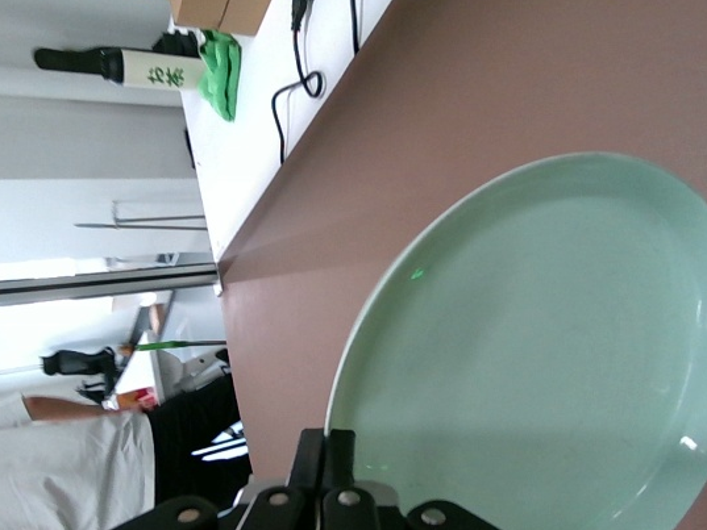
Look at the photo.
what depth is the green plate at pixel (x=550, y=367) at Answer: 18.2 cm
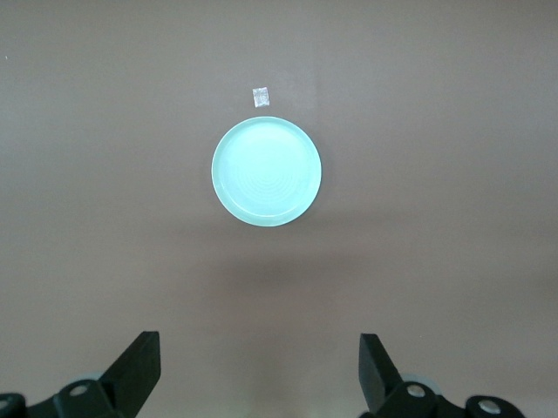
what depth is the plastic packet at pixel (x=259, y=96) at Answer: 56.1 cm
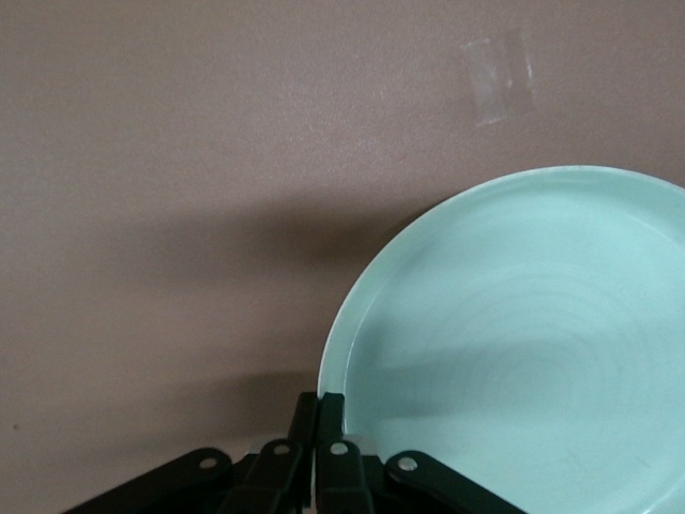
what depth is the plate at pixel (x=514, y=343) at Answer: 17.2 cm
